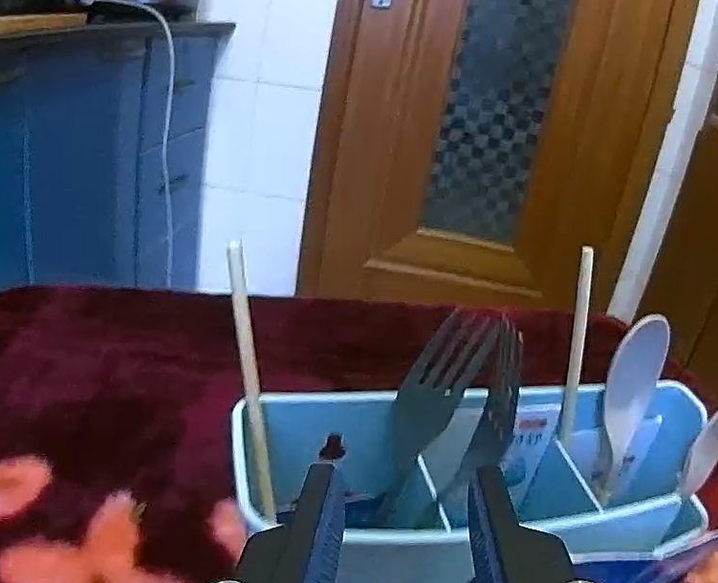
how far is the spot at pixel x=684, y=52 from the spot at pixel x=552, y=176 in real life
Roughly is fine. The spot at pixel x=684, y=52 lies at a distance from the spot at pixel x=552, y=176 of about 49 cm.
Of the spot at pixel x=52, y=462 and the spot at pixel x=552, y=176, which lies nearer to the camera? Looking at the spot at pixel x=52, y=462 and the spot at pixel x=552, y=176, what sits nearer the lens is the spot at pixel x=52, y=462.
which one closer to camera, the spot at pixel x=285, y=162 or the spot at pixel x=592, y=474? Of the spot at pixel x=592, y=474 and the spot at pixel x=285, y=162, the one nearer the lens is the spot at pixel x=592, y=474.
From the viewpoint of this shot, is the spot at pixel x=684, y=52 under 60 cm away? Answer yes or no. no
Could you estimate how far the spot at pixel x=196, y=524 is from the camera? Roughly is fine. The spot at pixel x=196, y=524 is at a depth of 27 cm.
